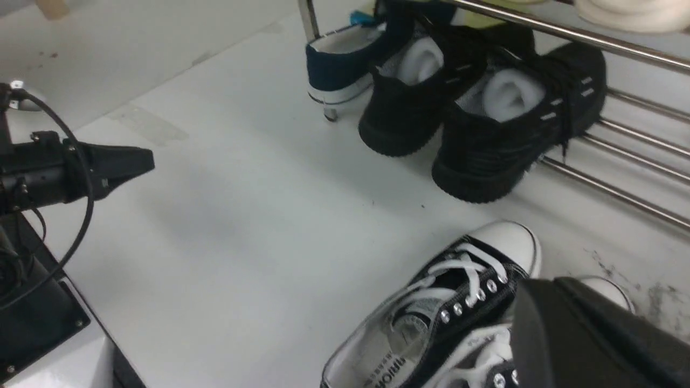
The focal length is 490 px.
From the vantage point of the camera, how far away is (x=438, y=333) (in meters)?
0.411

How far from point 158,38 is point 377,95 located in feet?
2.244

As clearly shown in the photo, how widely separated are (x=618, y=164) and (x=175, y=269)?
0.555 metres

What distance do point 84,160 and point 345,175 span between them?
1.017 ft

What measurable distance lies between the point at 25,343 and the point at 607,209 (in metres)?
0.641

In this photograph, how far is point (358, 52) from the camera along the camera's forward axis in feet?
1.964

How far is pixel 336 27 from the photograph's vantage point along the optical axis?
97.8cm

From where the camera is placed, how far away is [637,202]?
56.1cm

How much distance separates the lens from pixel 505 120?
0.464 meters

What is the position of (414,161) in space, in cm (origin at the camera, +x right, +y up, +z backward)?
(8.0, 5.5, -66.1)

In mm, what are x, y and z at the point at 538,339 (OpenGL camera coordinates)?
(33, -25, -90)

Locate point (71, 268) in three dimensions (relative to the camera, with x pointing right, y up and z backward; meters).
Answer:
(-0.340, -0.079, -0.590)

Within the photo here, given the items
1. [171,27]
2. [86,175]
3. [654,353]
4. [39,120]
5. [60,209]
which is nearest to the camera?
[654,353]

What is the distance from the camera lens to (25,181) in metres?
0.441

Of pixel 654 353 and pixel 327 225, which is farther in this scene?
pixel 327 225

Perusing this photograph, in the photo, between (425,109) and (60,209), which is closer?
(425,109)

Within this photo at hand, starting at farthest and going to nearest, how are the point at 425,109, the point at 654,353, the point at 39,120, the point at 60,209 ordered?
the point at 39,120, the point at 60,209, the point at 425,109, the point at 654,353

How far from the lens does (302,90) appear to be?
82.0cm

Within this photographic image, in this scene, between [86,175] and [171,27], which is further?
[171,27]

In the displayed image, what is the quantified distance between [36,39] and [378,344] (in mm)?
1099

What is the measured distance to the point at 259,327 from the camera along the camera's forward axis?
1.654 feet

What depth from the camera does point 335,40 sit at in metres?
0.627

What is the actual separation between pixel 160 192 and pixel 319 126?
0.246m
